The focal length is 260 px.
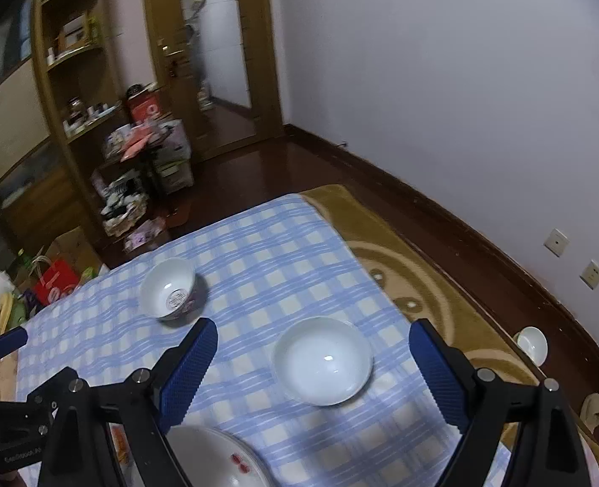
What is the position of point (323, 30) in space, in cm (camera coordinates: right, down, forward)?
(12.0, -128.7, 117.5)

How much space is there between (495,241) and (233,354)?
1.070 m

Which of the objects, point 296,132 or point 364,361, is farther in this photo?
point 296,132

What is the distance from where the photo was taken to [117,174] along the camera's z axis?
1288mm

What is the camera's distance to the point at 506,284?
32.71 inches

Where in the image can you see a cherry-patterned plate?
(221, 475)

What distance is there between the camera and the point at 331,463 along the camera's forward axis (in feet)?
0.695

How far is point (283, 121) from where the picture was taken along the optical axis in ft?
6.850

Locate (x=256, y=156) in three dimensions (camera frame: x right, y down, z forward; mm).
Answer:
(-332, -668, 1911)

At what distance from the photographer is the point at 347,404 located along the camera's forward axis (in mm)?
270

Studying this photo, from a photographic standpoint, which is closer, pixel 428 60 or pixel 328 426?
pixel 328 426

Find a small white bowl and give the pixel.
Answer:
[532, 346]

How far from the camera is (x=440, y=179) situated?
1.027 metres

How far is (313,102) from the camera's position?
5.445ft

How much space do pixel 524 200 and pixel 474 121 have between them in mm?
353

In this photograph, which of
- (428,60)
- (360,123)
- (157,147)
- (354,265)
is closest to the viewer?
(354,265)

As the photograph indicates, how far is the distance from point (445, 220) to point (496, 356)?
3.045ft

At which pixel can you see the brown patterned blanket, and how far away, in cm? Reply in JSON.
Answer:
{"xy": [399, 273], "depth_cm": 41.8}

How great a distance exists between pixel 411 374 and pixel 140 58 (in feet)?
6.813

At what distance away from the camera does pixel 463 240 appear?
3.328 ft
